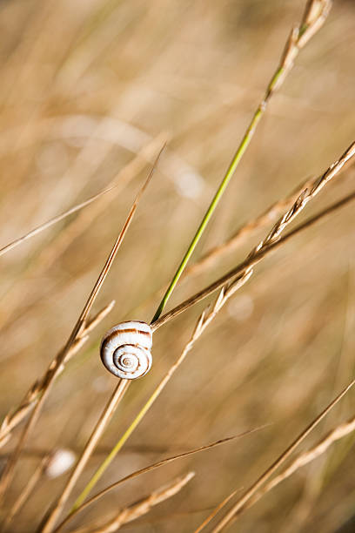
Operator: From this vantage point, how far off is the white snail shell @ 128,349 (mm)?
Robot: 114
